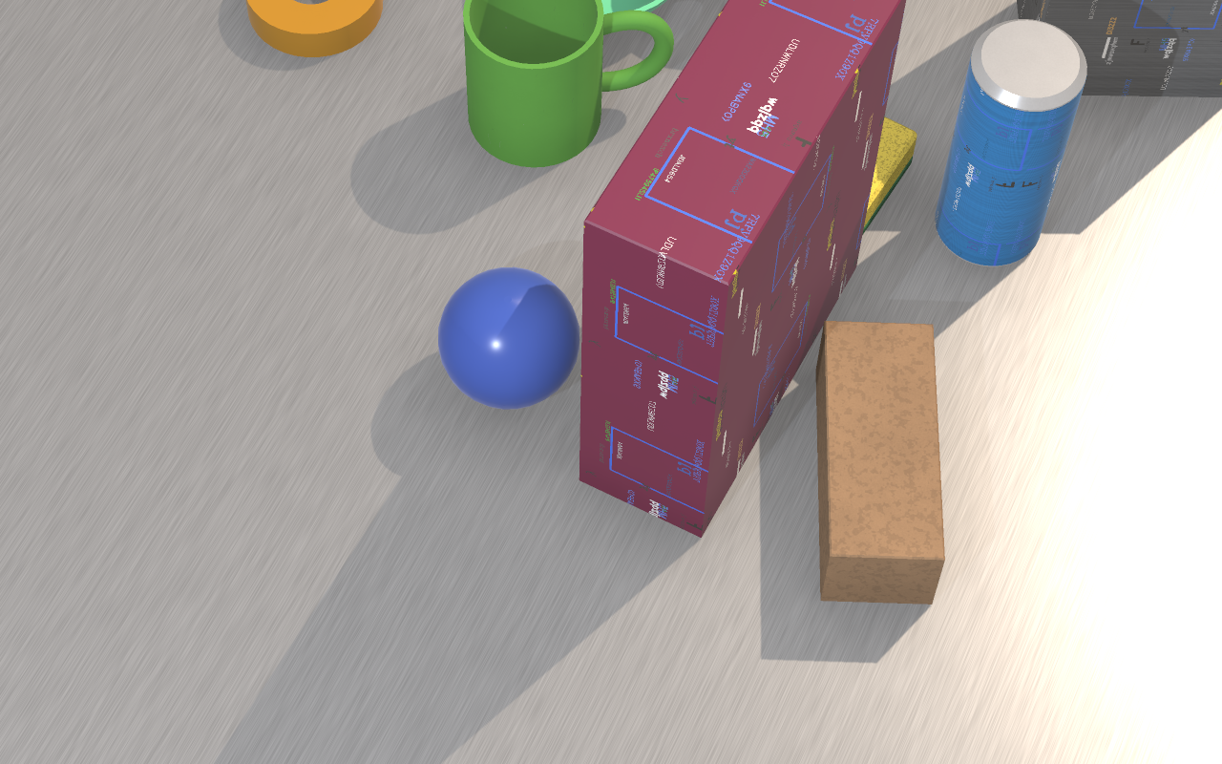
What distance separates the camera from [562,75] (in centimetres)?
119.4

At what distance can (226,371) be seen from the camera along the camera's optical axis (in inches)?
46.68

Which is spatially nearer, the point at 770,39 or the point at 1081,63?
the point at 770,39

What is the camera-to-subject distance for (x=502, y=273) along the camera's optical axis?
114.4 cm

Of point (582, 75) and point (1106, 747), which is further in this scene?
point (582, 75)

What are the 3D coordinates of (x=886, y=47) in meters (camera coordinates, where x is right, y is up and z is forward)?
(0.117, 0.143, 1.053)

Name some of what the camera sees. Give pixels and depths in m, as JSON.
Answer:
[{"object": "box", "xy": [878, 463], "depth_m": 1.114}, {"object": "ball", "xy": [509, 338], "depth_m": 1.126}]

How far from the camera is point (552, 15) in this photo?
1250 millimetres

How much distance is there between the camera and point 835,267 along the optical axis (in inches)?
46.02

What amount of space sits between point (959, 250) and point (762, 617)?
0.22 metres

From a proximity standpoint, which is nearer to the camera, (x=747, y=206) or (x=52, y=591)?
(x=747, y=206)

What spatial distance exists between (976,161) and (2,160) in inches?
19.17

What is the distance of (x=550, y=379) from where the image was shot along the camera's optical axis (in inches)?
44.91

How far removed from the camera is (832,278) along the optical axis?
3.851ft

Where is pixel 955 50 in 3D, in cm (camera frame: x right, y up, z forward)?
(18.1, 17.4, 129.7)

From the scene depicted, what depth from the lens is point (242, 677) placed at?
1103 mm

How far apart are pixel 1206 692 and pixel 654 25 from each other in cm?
41.5

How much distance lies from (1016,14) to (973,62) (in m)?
0.20
